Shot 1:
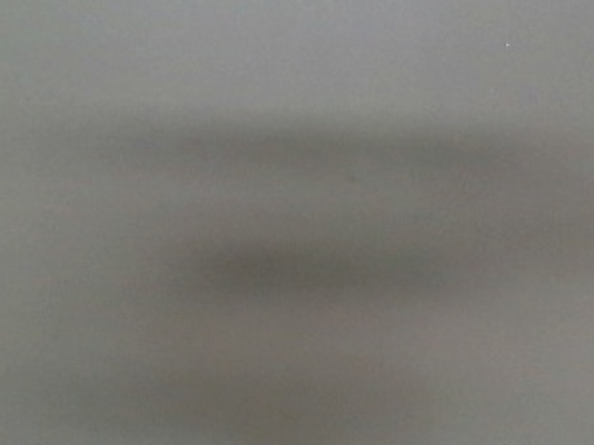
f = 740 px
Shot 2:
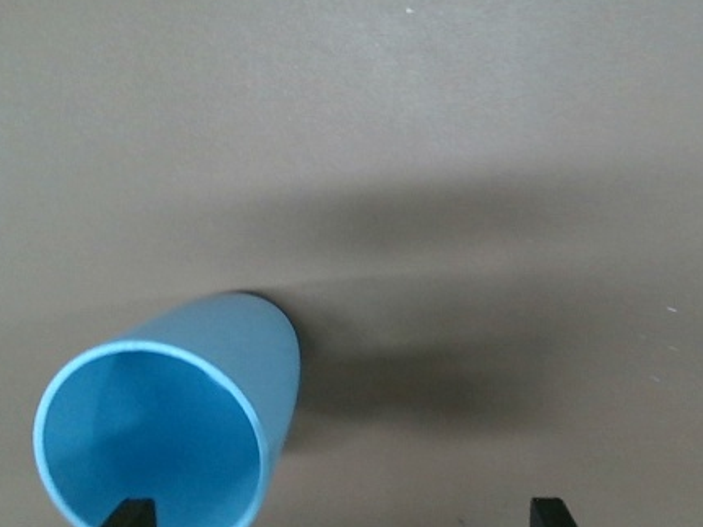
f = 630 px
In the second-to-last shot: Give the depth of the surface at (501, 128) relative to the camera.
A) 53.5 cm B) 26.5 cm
A
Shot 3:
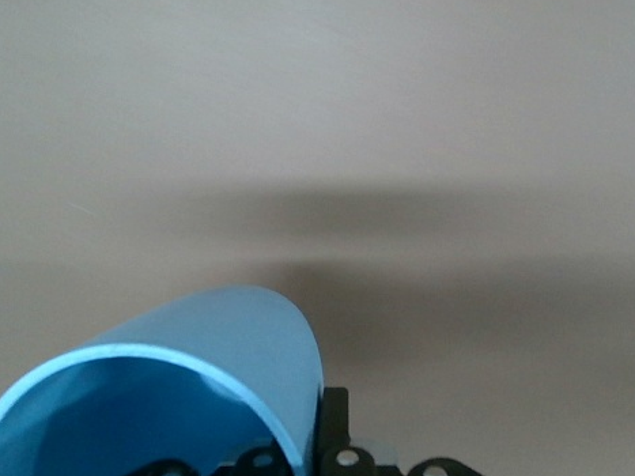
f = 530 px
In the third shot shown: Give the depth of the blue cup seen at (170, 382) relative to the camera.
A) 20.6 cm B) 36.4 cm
A
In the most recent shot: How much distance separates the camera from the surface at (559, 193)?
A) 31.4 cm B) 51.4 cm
A
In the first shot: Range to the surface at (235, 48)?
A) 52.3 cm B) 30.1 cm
A
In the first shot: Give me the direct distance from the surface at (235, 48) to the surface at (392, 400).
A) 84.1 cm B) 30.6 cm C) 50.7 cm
B
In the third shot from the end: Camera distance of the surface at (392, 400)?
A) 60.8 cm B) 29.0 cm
A
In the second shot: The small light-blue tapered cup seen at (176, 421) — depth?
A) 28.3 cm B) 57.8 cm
A
